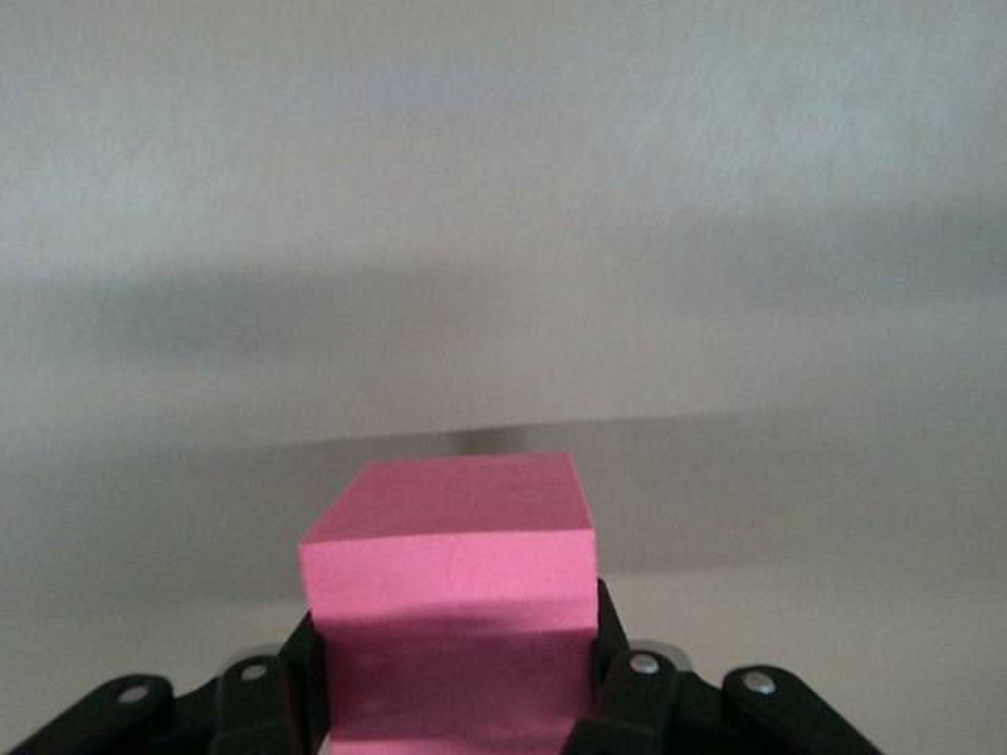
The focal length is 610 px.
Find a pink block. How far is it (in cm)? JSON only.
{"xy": [449, 570], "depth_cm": 11.5}
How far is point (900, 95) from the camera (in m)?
0.187
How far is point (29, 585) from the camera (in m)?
0.228
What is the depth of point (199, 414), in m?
0.211
